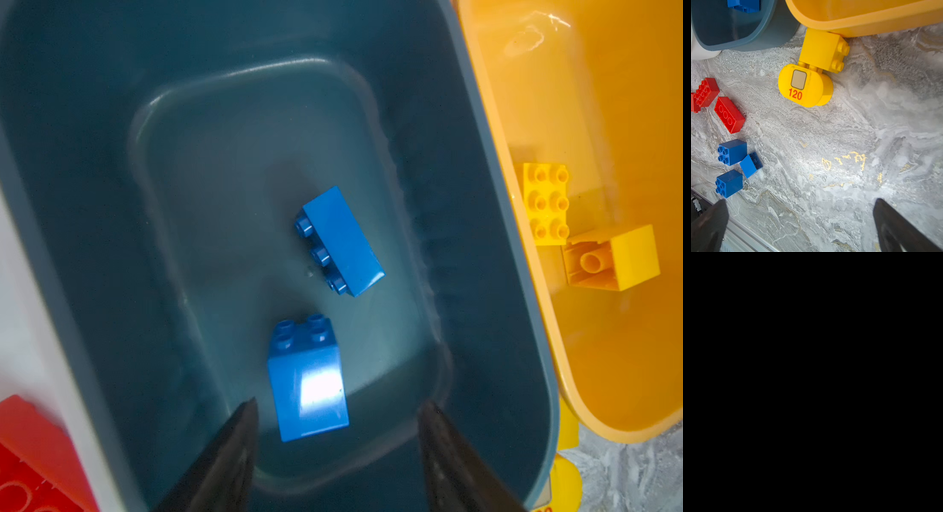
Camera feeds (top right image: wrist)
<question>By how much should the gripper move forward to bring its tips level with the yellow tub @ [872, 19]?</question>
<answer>Close to 2.0 inches.</answer>
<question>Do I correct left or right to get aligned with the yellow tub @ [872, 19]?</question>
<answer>Pretty sure it's right.</answer>
